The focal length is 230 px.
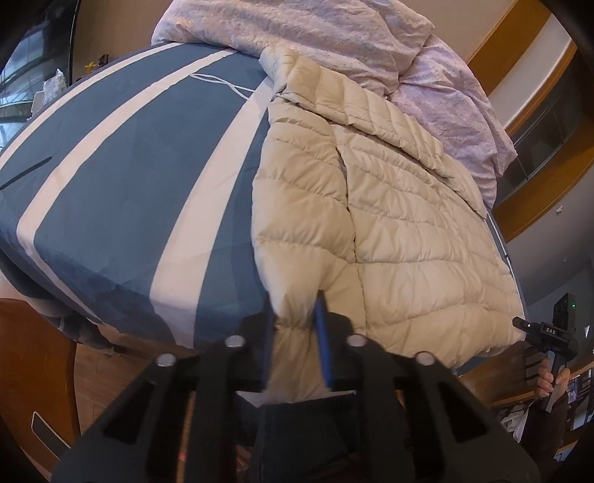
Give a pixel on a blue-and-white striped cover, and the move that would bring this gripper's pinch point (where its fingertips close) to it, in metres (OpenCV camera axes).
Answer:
(122, 178), offset (-0.126, -0.082, -0.004)

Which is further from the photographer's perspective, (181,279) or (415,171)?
(415,171)

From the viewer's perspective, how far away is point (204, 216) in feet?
0.465

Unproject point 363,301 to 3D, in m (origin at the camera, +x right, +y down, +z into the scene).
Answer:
(0.044, 0.038, 0.142)

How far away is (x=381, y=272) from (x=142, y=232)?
16.3 centimetres

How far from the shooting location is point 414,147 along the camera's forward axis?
11.78 inches

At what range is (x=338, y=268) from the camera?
142mm

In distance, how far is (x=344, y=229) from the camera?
0.160 m

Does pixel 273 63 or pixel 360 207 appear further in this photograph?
pixel 273 63

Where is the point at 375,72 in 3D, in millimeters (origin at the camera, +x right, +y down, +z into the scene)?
(192, -412, 417)

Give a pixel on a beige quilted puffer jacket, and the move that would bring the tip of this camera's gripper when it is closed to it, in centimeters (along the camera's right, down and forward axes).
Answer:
(390, 223), offset (8.1, -5.2, 5.3)

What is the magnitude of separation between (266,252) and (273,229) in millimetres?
14

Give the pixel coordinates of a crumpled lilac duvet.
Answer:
(334, 41)

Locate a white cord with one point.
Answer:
(219, 79)

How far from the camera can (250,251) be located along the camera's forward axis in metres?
0.143

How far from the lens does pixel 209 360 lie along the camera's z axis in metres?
0.066

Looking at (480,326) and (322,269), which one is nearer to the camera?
(322,269)

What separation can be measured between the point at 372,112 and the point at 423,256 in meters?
0.231

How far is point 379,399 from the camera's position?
0.050m

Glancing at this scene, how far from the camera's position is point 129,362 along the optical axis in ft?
1.871

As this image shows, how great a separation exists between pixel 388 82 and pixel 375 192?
47.4cm
